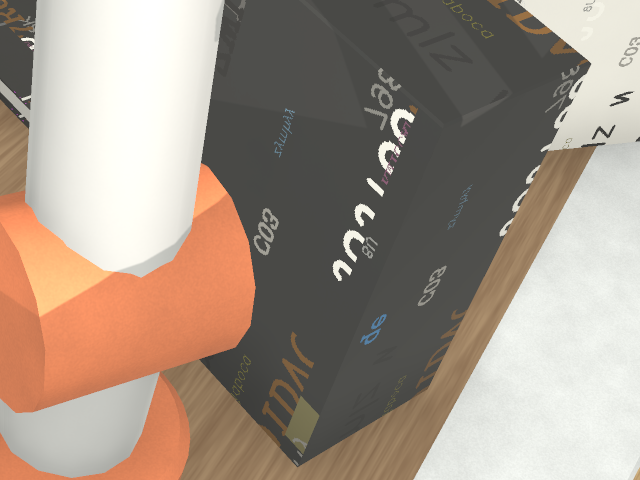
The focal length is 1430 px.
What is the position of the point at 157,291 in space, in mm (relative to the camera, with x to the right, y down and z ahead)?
(-42, 13, 373)

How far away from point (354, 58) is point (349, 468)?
16.3 cm

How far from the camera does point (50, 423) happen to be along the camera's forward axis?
406 mm

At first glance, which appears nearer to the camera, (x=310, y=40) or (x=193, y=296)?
(x=193, y=296)

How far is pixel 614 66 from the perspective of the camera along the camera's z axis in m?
0.627

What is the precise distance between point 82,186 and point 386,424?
20.1 centimetres

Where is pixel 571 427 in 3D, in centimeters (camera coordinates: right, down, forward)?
(9.5, 7.1, 54.1)

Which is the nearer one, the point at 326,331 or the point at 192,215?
the point at 192,215

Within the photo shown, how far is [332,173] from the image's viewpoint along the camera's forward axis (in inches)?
16.68

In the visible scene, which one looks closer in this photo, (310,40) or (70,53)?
(70,53)

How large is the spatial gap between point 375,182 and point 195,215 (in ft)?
0.189

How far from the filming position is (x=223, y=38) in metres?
0.439

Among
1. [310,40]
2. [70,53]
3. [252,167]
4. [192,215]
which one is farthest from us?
[252,167]

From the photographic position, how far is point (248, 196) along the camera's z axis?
45.8 cm

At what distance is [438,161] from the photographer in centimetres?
39.7

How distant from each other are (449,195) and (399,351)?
3.21 inches

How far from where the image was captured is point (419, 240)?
1.399 ft

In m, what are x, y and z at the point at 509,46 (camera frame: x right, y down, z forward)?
(0.056, -0.057, 0.419)

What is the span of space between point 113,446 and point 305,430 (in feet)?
0.270

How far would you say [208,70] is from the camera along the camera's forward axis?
34.8cm

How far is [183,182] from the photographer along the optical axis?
360mm

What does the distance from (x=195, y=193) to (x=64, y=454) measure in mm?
95

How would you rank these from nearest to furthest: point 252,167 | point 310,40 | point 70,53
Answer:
point 70,53 < point 310,40 < point 252,167
